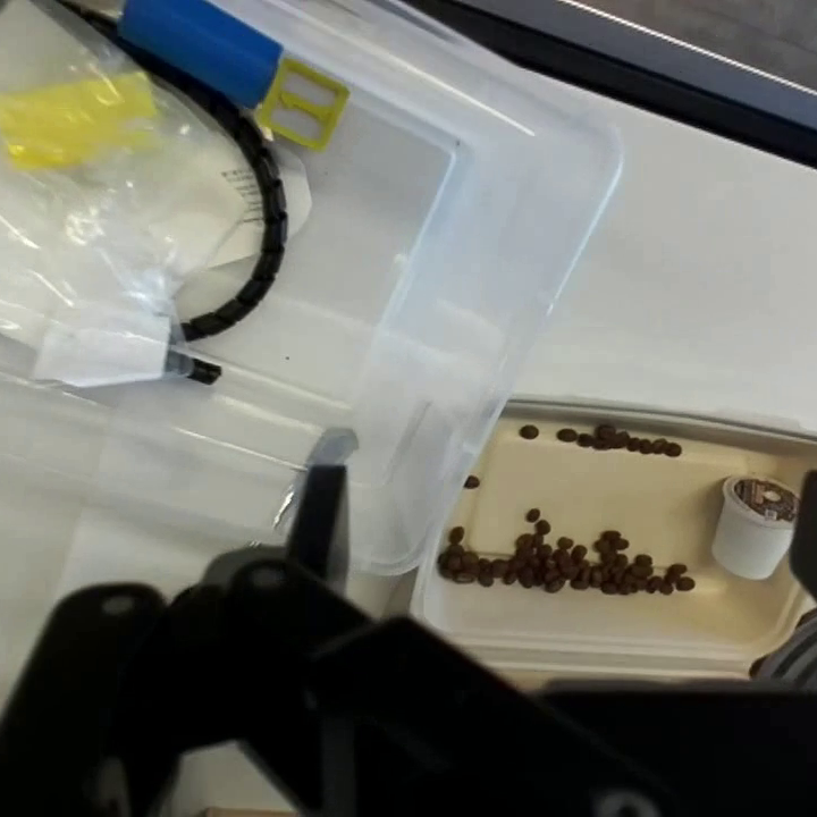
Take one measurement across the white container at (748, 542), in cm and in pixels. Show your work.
Physical span ≈ 6.0 cm
Edges: (744, 577), (763, 479)
Apparent span = √((763 - 744)² + (577 - 479)²) = 100 px
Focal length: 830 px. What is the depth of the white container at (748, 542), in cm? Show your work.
Depth = focal length × physical span / apparent span = 830 × 6.0 / 100 = 49.8 cm
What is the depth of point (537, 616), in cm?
51.1
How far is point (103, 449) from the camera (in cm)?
42.1
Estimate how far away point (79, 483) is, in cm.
42.9
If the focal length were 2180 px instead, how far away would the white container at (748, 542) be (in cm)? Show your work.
Depth = focal length × physical span / apparent span = 2180 × 6.0 / 100 = 130.8 cm
